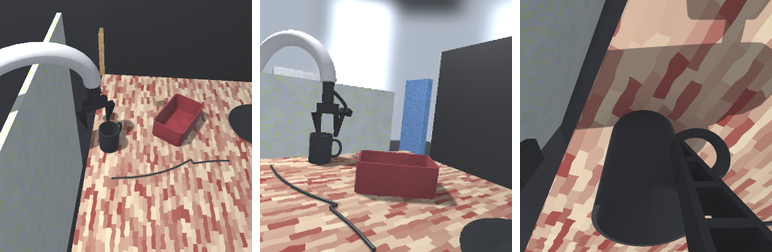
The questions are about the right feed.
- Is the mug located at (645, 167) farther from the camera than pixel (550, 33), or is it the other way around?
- Pixel (550, 33)
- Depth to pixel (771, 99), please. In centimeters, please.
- ~18.0 centimeters
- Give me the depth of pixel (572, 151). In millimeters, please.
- ~205 millimeters
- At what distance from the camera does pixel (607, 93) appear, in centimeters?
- ~16.9 centimeters
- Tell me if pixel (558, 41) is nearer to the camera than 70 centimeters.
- Yes
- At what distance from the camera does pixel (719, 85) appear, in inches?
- ~6.7 inches
